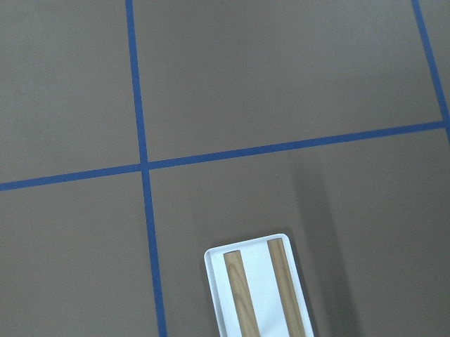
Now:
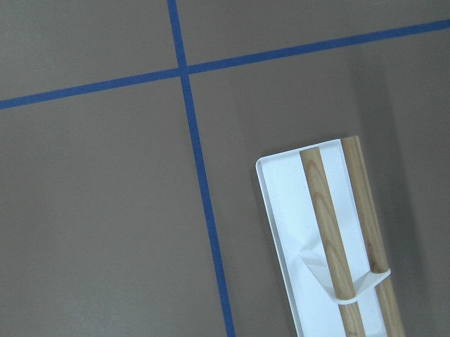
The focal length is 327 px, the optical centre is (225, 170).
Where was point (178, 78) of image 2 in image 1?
[139, 172]
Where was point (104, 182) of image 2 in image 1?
[61, 267]
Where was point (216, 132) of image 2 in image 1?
[170, 222]
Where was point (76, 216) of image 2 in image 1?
[31, 300]
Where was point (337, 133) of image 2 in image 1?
[280, 226]
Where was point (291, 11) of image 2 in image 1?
[241, 119]
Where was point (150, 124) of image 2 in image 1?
[110, 213]
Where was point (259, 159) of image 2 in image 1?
[207, 250]
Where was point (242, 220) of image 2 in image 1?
[190, 310]
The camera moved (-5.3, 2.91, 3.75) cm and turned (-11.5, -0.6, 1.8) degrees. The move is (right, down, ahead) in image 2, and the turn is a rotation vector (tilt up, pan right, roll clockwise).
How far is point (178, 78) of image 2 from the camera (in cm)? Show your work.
In image 1: (139, 172)
Lens distortion: small
Without the rotation = (139, 172) rotated by (11.5, 0.6, -1.8) degrees = (140, 108)
Shift in x = 140 - 178 = -38 px
Pixels from centre = 140 - 225 = -85 px
Depth = (focal length * move right - pixels from centre * move ahead) / shift = (327 * (-5.3) - (-85) * 3.75) / (-38) = (-1733.1 - (-318.75)) / (-38) = -1414.35 / (-38) = 37.2 cm
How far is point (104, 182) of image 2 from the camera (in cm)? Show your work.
In image 1: (61, 267)
Lens distortion: small
Without the rotation = (61, 267) rotated by (11.5, 0.6, -1.8) degrees = (74, 203)
Shift in x = 74 - 104 = -30 px
Pixels from centre = 74 - 225 = -151 px
Depth = (focal length * move right - pixels from centre * move ahead) / shift = (327 * (-5.3) - (-151) * 3.75) / (-30) = (-1733.1 - (-566.25)) / (-30) = -1166.85 / (-30) = 38.9 cm
